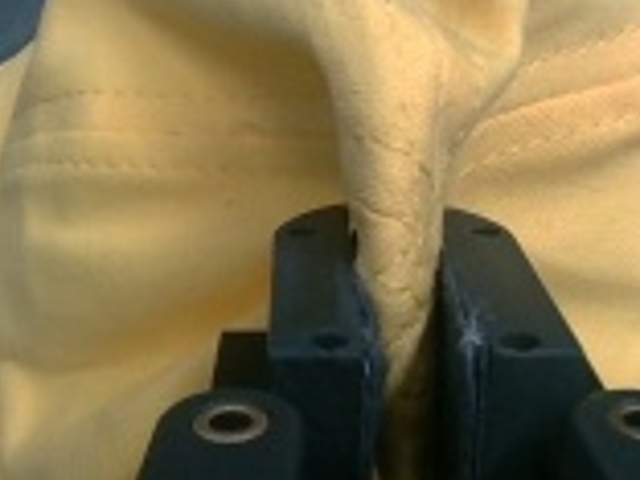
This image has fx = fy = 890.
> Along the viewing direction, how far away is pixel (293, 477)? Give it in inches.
around 2.6 in
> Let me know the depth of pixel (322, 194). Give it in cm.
around 13.0 cm
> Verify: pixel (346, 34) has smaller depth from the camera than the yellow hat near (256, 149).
yep
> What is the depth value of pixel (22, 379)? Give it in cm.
around 14.5 cm
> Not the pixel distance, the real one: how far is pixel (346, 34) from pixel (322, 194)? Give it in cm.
around 3.9 cm
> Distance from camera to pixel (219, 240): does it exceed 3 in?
yep
